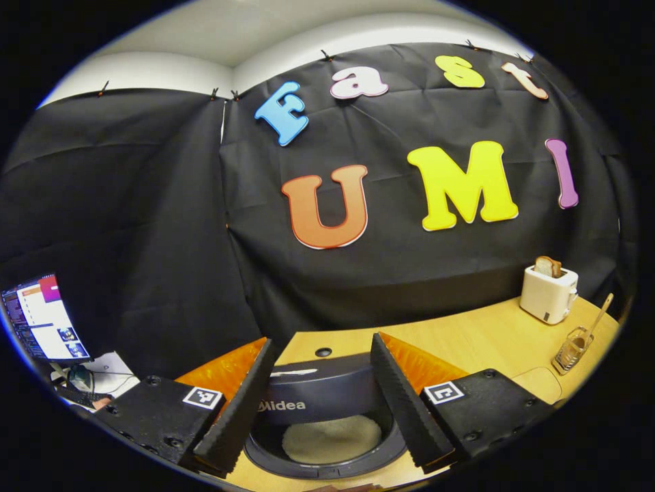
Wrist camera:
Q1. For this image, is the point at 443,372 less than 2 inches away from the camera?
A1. Nope

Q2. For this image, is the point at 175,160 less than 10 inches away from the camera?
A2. Nope

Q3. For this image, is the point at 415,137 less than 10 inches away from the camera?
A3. Nope

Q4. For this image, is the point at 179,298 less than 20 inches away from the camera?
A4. Nope

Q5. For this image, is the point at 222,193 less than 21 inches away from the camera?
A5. Nope

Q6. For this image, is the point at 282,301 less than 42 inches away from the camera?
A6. Yep

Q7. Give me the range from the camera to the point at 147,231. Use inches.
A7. Close to 22.7 inches.

